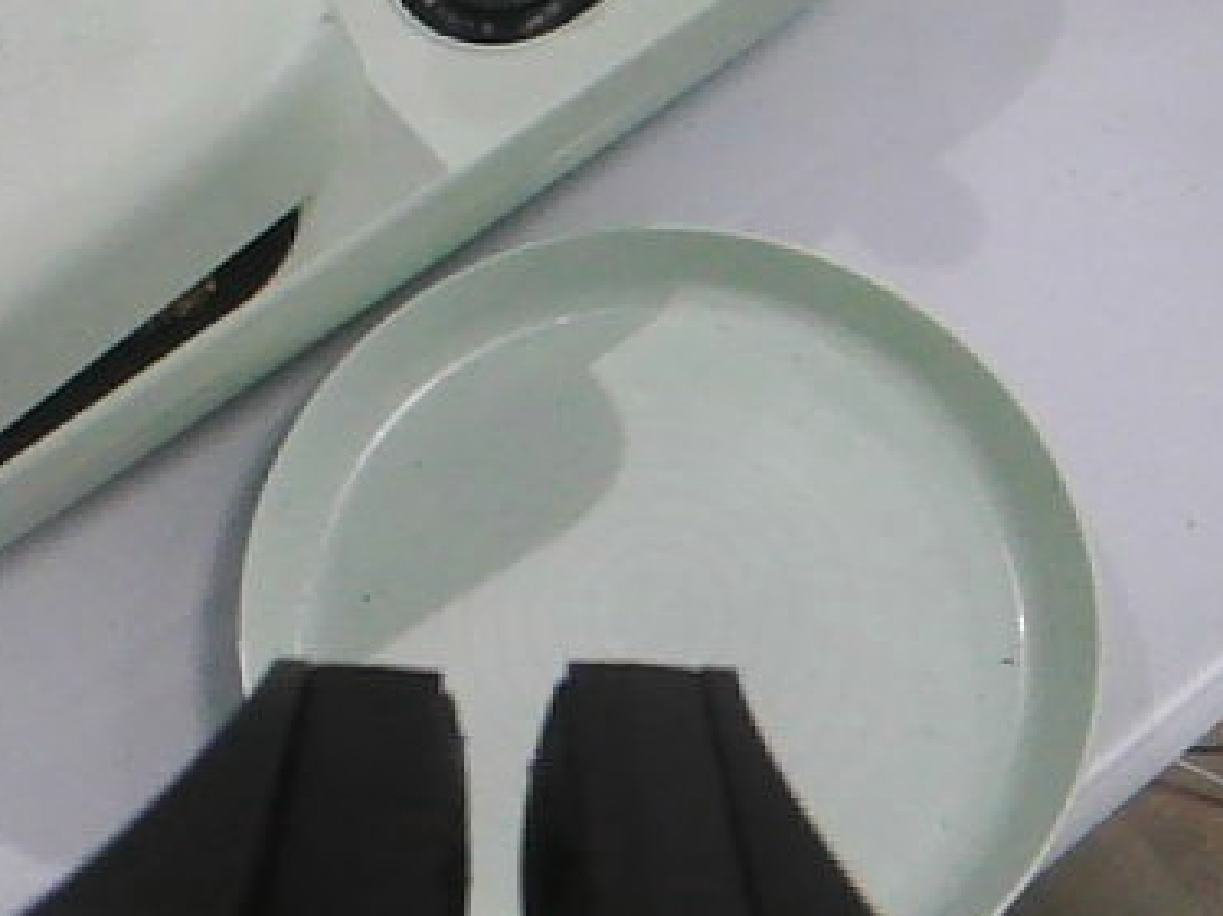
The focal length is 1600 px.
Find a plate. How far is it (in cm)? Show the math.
Position in the image: (649, 449)
Endpoints: (242, 658), (1090, 564)
Span in pixels = √((1090 - 242)² + (658 - 564)²) = 853 px
Actual span ≈ 18.5 cm
Distance = focal length · actual span / span in pixels = 1600 · 18.5 / 853 = 34.7 cm
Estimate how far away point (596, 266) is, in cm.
38.9
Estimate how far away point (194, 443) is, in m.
0.39
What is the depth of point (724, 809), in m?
0.10
